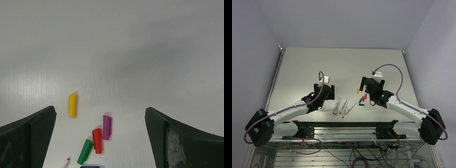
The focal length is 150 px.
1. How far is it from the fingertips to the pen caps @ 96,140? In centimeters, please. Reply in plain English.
From the end effector fingertips to the pen caps @ 96,140 it is 12.7 centimetres.
